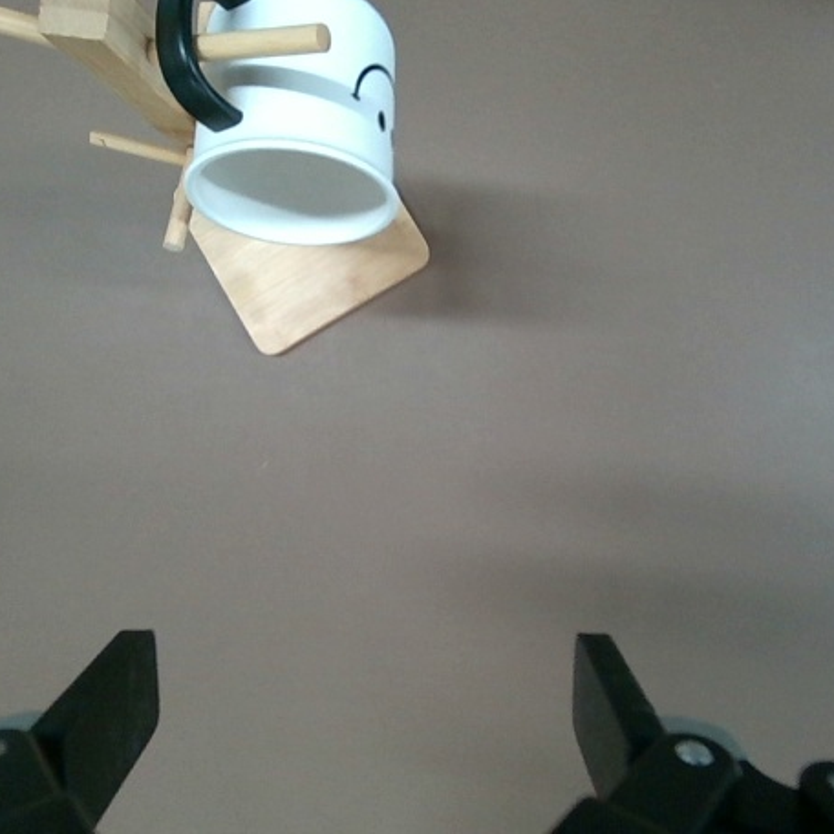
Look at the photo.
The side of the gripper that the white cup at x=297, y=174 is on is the left.
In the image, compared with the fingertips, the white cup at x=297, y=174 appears higher.
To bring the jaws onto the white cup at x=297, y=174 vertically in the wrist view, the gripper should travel 0.148 meters up.
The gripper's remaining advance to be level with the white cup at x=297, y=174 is 0.158 meters.
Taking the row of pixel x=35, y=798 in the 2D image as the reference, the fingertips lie above it.
